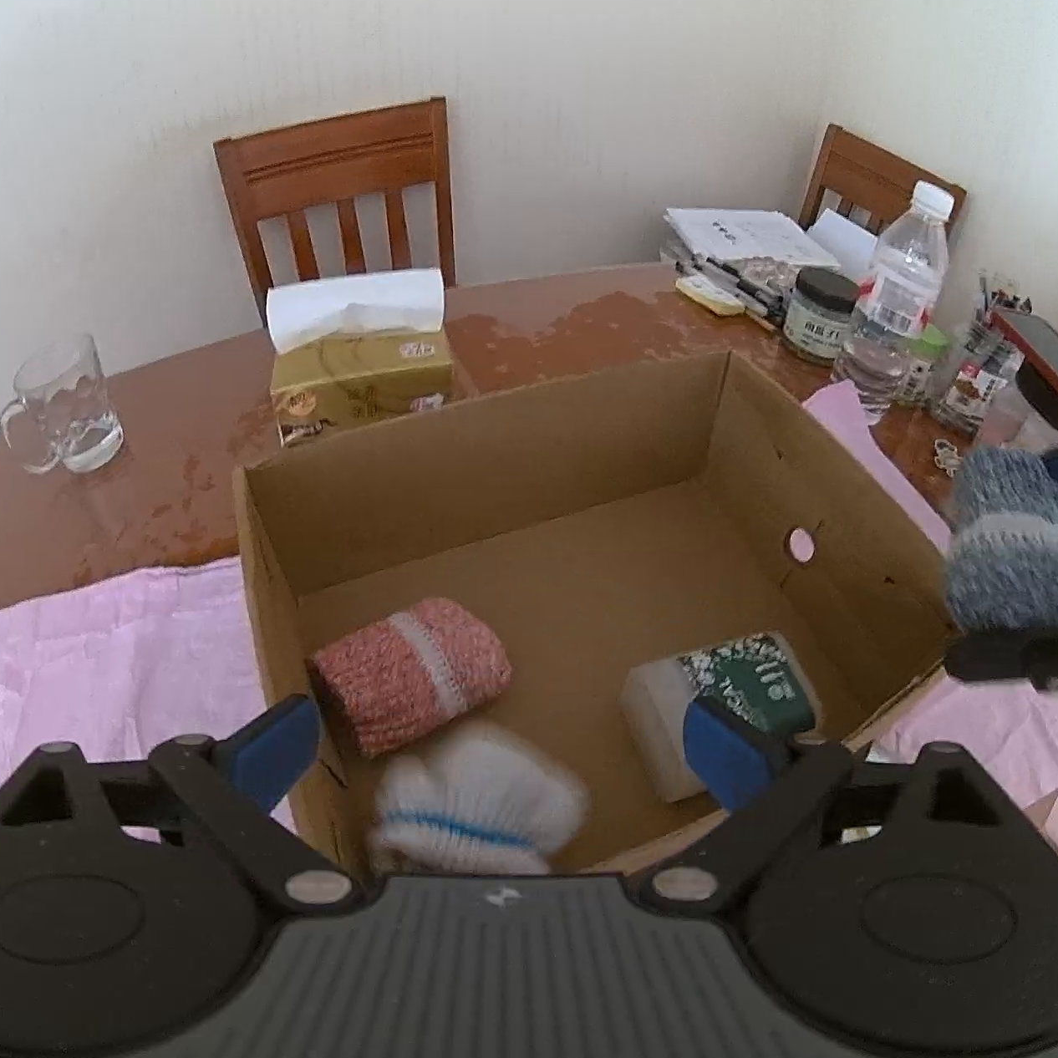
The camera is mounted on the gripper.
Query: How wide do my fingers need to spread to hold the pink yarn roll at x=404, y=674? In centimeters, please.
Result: approx. 5.9 cm
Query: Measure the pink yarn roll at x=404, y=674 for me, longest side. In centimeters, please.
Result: approx. 8.3 cm
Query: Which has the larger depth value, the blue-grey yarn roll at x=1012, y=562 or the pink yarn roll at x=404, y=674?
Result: the pink yarn roll
